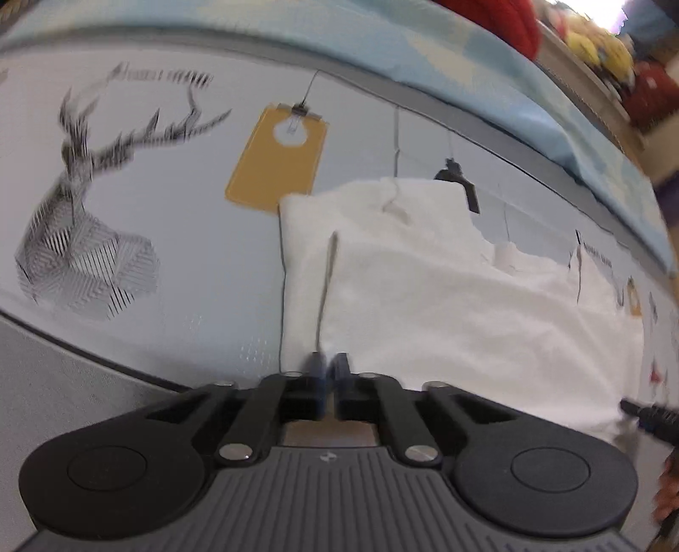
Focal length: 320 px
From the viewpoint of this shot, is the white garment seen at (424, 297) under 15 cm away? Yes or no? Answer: No.
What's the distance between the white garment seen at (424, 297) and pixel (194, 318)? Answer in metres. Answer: The distance is about 0.143 m.
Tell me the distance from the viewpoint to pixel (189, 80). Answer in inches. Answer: Close to 9.3 in.
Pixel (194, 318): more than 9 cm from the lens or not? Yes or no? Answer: Yes.
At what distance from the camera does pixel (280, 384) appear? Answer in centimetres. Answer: Close to 9.9 cm.
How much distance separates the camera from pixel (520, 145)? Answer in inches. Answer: It's roughly 15.0 in from the lens.
